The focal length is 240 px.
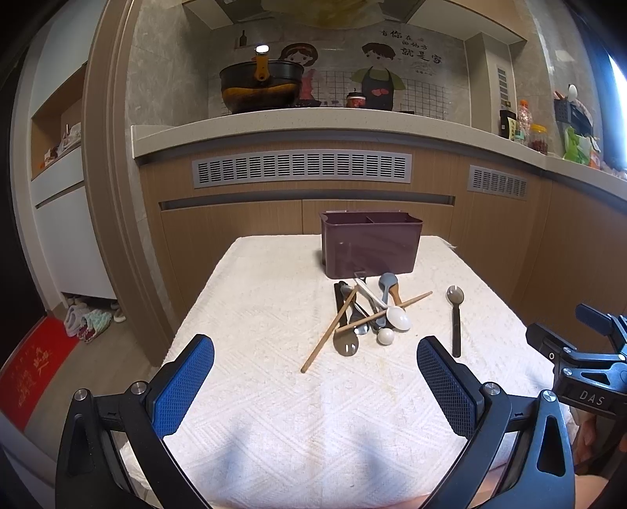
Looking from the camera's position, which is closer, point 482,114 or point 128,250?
point 128,250

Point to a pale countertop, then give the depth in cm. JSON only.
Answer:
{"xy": [297, 121], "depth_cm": 50.0}

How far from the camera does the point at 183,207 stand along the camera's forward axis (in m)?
0.624

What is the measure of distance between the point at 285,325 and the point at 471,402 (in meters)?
0.289

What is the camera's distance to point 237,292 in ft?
1.312

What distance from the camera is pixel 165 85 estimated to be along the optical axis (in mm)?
566

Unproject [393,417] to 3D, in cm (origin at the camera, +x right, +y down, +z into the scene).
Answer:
(7.9, 15.2, 19.6)

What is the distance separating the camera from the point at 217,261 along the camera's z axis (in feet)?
2.289

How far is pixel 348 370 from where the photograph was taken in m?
0.256

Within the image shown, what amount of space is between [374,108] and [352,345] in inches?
43.37

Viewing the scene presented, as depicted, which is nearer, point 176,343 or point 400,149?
point 176,343

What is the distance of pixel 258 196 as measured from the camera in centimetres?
61.8

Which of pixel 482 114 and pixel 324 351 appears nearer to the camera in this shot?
pixel 324 351

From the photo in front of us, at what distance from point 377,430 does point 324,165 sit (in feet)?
1.852

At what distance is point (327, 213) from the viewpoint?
0.455m

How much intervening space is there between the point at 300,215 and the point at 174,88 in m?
0.746

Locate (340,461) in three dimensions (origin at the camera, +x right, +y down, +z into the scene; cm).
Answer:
(2.3, 17.2, 15.9)

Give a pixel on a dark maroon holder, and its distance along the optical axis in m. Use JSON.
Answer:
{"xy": [370, 244], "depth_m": 0.413}

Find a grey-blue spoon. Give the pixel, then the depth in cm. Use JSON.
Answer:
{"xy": [387, 288], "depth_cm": 38.7}

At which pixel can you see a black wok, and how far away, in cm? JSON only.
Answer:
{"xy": [260, 87], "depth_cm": 59.9}

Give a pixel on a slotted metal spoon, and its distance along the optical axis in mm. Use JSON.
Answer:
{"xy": [347, 345], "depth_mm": 293}

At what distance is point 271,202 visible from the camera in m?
0.618
